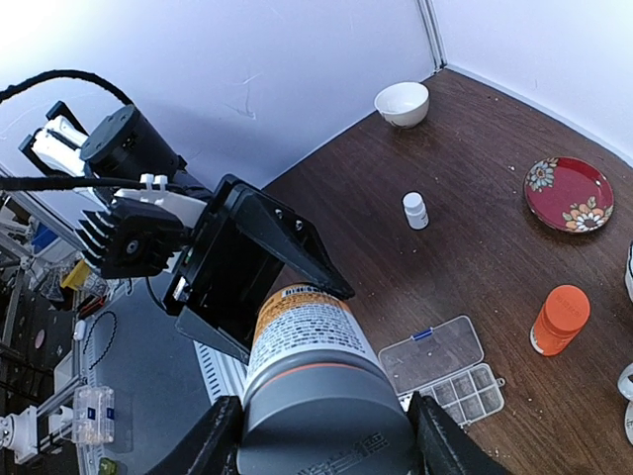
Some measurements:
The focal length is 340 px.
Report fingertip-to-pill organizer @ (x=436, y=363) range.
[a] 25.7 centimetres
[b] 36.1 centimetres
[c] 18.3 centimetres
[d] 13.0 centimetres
[b] 36.1 centimetres
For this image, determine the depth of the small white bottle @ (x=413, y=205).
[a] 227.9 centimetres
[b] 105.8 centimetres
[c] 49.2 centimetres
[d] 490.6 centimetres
[c] 49.2 centimetres
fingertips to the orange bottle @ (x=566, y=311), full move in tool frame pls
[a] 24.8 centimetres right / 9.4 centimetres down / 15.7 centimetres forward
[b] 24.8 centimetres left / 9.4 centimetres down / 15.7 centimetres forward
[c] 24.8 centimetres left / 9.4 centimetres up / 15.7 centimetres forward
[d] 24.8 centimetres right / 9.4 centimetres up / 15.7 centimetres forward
[a] 24.8 centimetres right / 9.4 centimetres down / 15.7 centimetres forward
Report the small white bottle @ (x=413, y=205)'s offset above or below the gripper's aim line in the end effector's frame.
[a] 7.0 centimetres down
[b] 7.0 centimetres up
[a] 7.0 centimetres down
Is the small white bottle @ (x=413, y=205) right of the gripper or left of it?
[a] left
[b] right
[b] right
